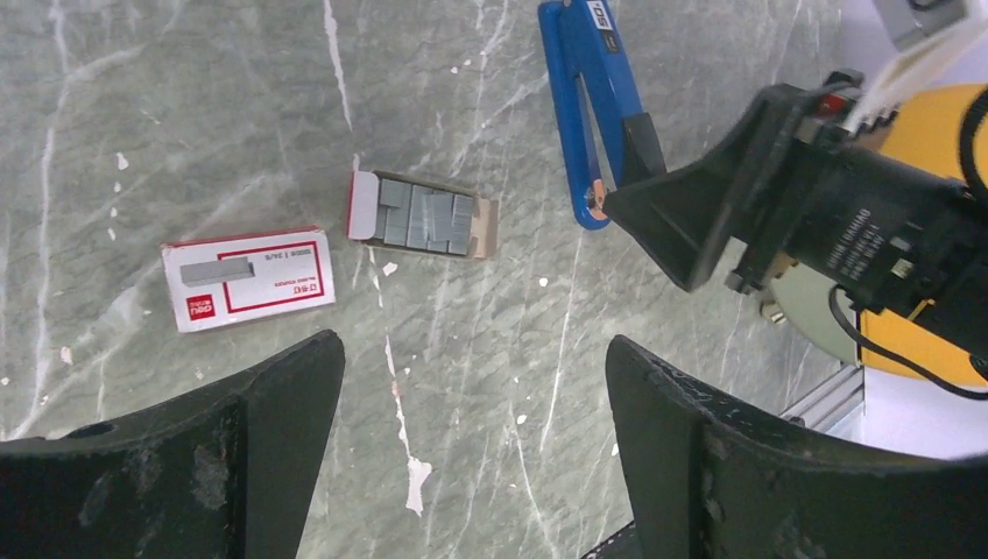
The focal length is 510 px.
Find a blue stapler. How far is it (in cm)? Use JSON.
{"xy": [591, 76], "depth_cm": 31.2}
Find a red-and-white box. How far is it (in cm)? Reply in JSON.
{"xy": [252, 276], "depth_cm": 22.6}
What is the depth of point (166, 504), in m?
0.070
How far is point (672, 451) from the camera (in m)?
0.093
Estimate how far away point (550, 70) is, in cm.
33.2
